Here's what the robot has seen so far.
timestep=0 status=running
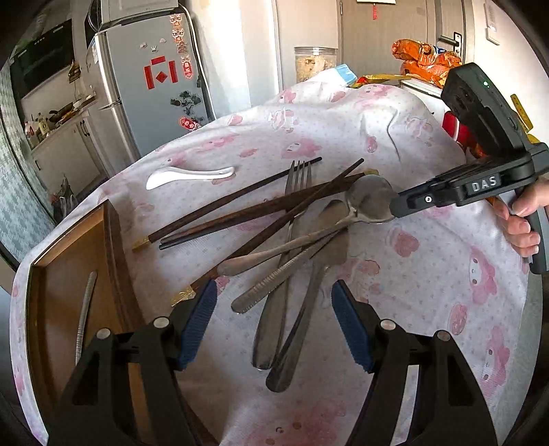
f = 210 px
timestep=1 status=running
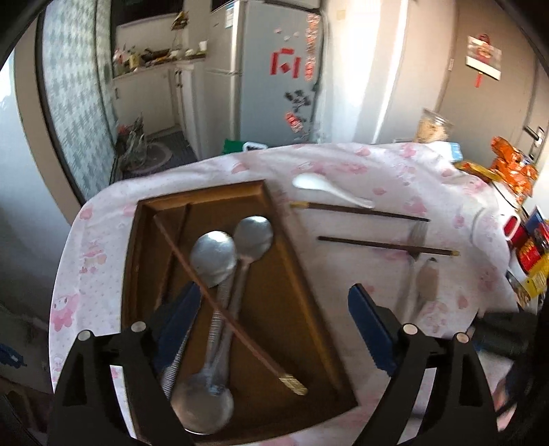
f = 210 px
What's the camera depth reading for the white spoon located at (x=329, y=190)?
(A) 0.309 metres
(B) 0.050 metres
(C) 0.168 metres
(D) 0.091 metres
A
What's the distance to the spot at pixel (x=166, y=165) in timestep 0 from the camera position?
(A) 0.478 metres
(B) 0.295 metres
B
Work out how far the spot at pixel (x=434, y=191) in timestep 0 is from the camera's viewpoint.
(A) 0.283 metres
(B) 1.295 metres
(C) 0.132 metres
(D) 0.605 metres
C
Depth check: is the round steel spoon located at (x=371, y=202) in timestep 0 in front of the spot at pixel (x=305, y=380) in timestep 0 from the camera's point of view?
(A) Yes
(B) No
B
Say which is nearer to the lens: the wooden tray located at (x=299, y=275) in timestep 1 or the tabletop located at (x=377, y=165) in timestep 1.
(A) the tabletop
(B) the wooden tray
B
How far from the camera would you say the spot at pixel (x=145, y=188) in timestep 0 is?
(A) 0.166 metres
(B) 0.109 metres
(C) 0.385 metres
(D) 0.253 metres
D
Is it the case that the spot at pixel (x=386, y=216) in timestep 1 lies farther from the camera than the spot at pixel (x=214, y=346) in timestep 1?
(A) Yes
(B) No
A
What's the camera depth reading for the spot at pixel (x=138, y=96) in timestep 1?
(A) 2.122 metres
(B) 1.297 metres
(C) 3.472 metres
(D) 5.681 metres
B
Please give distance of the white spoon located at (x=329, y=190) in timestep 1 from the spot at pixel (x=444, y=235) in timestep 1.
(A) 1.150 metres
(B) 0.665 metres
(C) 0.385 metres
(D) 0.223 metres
D
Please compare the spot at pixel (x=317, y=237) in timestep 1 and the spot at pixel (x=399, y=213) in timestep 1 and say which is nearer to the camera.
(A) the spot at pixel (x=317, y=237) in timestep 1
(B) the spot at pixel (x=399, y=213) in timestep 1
A
